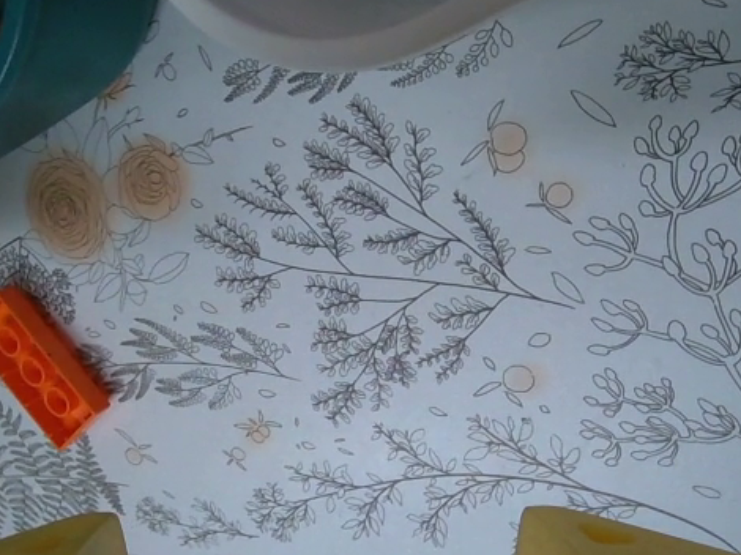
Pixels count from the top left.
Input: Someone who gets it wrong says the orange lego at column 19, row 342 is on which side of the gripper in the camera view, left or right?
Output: Right
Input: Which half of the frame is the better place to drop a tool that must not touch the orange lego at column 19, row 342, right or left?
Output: Right
